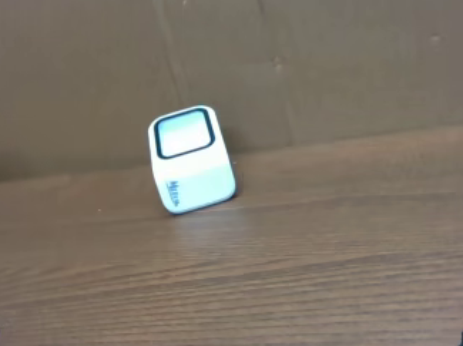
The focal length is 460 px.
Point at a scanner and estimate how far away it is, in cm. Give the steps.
Pixel: (193, 160)
Opposite edges: (152, 171), (227, 148)
Size in the image = √((227 - 152)² + (171 - 148)²) = 78 px
Actual size ≈ 9.1 cm
Distance = focal length · actual size / size in the image = 460 · 9.1 / 78 = 53.7 cm
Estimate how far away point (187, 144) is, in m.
0.555
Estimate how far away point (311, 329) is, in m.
0.340
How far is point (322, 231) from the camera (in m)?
0.447
